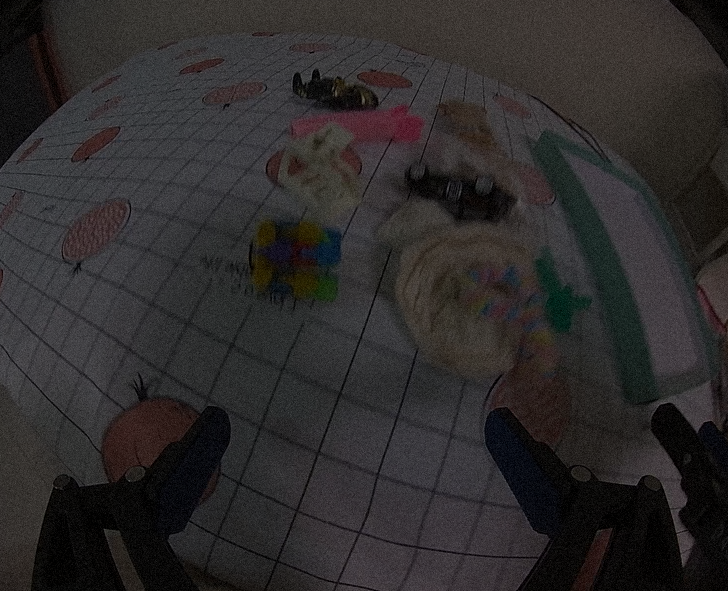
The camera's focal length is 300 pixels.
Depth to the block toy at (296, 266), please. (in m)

~0.127 metres

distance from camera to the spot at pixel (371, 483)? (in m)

~0.115 metres

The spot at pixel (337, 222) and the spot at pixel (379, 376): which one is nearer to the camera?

the spot at pixel (379, 376)

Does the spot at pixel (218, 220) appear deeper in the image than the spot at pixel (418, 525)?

yep

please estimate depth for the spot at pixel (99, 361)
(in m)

~0.118 metres

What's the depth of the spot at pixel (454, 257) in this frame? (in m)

~0.134 metres

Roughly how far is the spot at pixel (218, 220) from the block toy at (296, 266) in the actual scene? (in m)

~0.084 metres

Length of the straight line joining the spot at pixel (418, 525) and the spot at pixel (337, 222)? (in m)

~0.171 metres

